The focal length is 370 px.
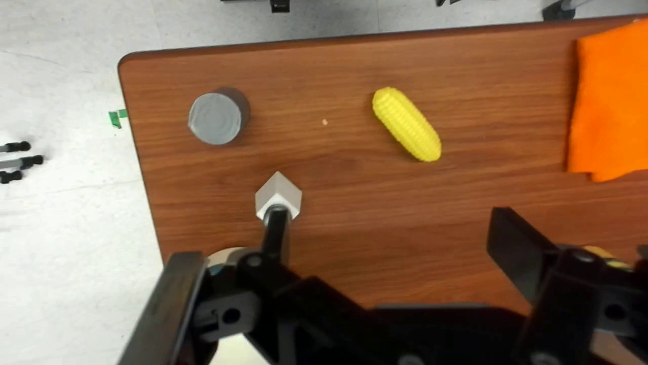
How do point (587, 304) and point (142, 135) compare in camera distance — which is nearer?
point (587, 304)

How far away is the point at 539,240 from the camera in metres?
0.130

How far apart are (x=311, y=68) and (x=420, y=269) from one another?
0.836ft

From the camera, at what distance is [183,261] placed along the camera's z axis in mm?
110

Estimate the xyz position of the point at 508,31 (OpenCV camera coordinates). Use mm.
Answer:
(176, -145, 355)

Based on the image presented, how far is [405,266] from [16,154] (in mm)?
1101

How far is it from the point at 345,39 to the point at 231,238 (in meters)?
0.234

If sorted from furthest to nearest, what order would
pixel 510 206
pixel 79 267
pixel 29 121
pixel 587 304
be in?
pixel 79 267 > pixel 29 121 > pixel 510 206 > pixel 587 304

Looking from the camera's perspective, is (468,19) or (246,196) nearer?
(246,196)

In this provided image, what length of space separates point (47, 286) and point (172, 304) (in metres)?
1.370

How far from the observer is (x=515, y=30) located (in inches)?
14.05

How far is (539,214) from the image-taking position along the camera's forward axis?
416 mm

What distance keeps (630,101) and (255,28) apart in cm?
89.0

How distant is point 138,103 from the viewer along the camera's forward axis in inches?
13.80

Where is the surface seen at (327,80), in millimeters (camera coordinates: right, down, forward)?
(3, -98, 356)

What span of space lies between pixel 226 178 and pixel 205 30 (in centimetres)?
78.9

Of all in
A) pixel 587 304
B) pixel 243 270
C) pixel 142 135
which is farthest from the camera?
pixel 142 135

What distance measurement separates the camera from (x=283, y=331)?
0.096 metres

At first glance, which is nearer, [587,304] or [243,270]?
[587,304]

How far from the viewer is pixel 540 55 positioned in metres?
0.364

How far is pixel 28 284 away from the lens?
114.5 cm

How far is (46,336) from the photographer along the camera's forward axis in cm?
120.6

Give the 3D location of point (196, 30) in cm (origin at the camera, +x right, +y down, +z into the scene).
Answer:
(-34.8, -41.7, 101.0)
